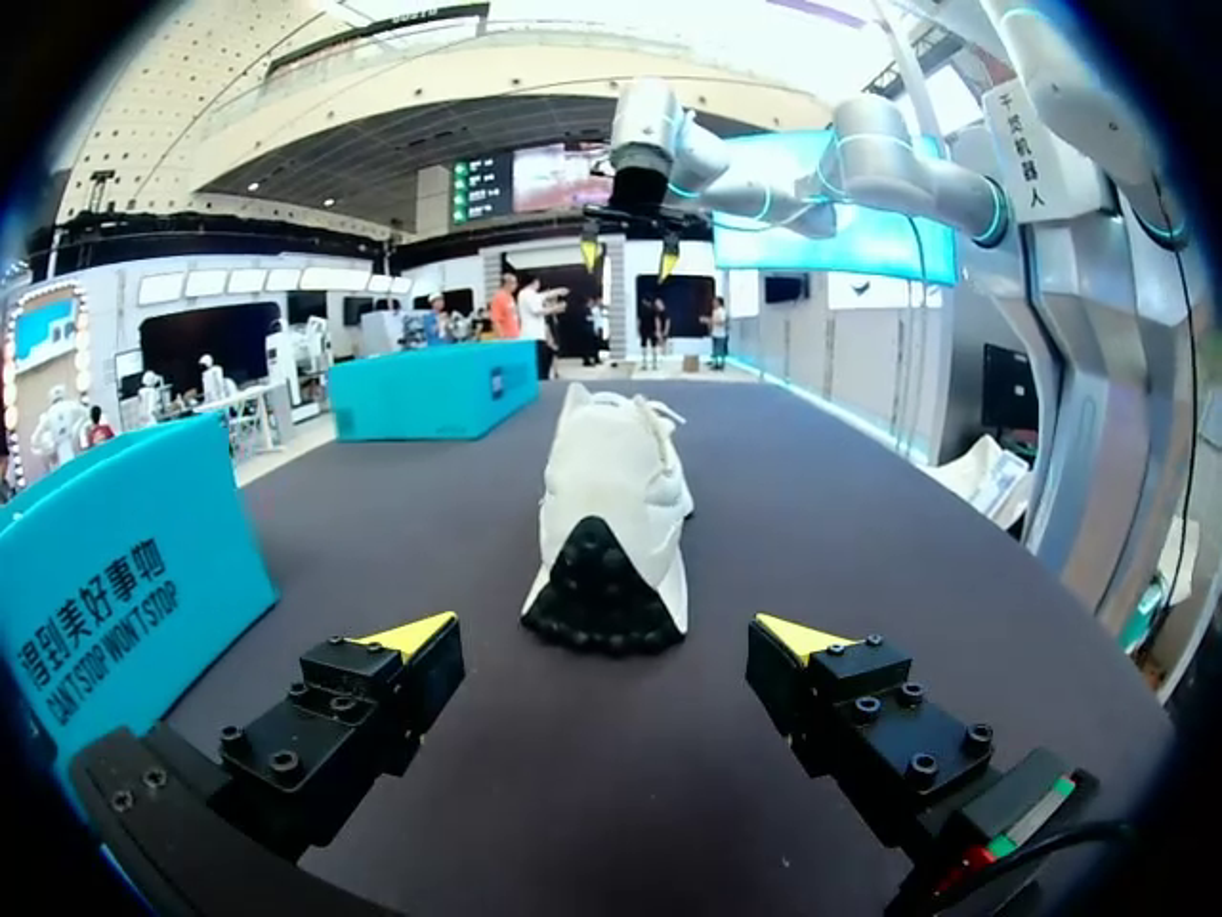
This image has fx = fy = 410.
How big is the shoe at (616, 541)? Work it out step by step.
True span ≈ 12.7 cm
Opposite edges: (600, 650), (639, 397)
Span in the image = √((639 − 600)² + (650 − 397)²) = 256 px
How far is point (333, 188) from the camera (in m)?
4.304
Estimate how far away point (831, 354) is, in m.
4.191
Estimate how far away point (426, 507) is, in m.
0.369
